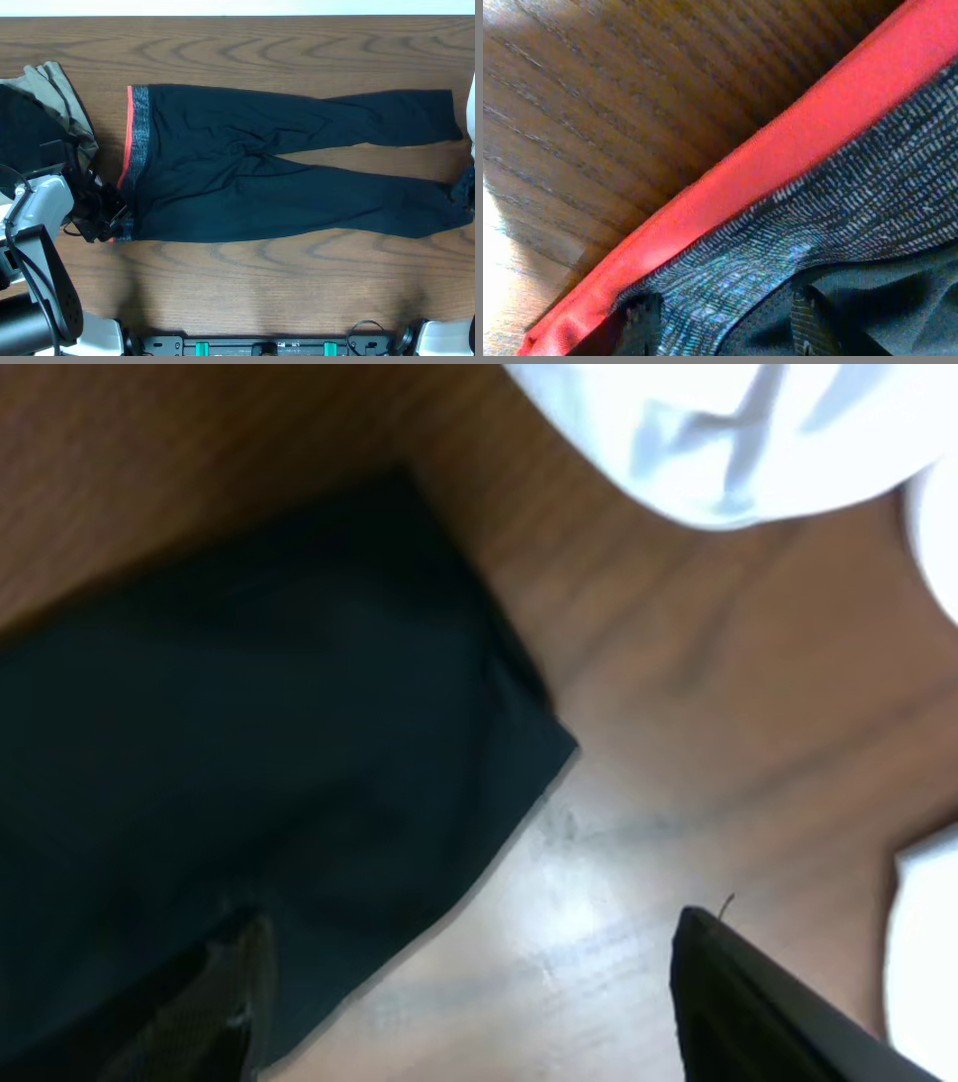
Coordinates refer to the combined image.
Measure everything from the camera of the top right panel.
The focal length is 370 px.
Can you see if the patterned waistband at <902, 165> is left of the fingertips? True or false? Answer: false
